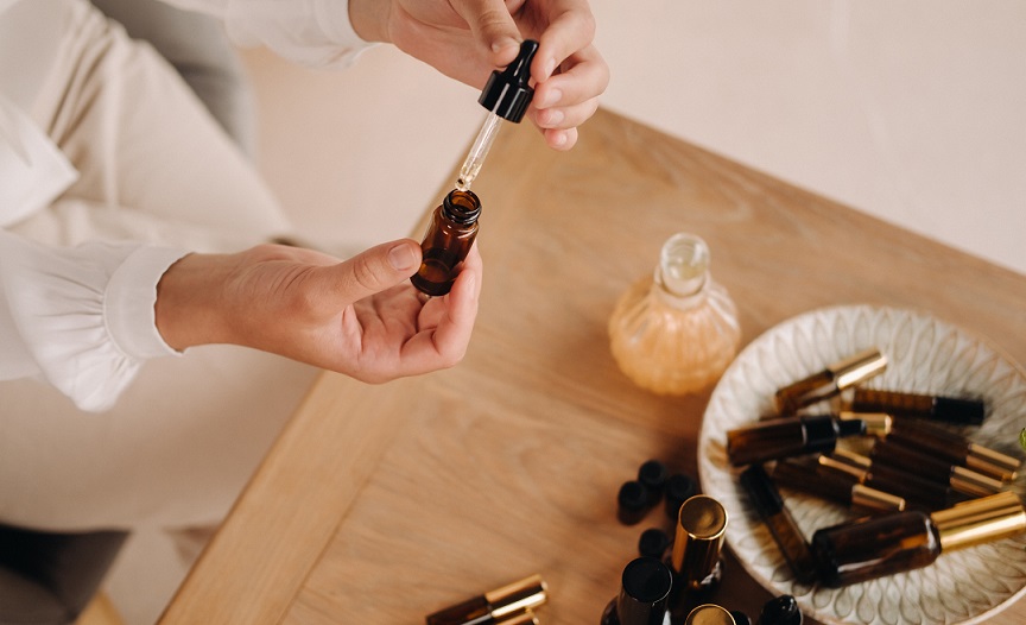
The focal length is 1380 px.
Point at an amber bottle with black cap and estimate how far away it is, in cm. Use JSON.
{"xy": [789, 437], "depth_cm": 70.9}
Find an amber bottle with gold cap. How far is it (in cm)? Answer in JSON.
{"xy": [697, 553], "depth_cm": 63.3}
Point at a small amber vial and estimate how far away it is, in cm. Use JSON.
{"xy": [447, 241], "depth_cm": 67.9}
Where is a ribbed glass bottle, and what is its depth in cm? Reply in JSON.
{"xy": [676, 322], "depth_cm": 74.9}
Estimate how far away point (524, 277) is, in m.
0.821
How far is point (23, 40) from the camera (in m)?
0.856
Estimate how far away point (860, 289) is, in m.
0.804
